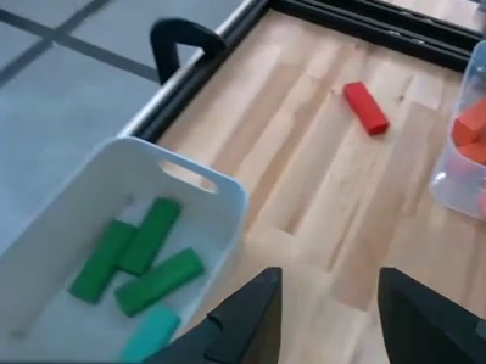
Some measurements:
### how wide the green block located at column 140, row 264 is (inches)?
1.1

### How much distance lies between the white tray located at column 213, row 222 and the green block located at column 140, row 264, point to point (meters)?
0.076

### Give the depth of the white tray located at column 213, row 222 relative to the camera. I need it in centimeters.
37.9

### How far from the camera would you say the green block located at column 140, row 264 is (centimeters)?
34.7

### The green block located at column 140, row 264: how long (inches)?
3.2

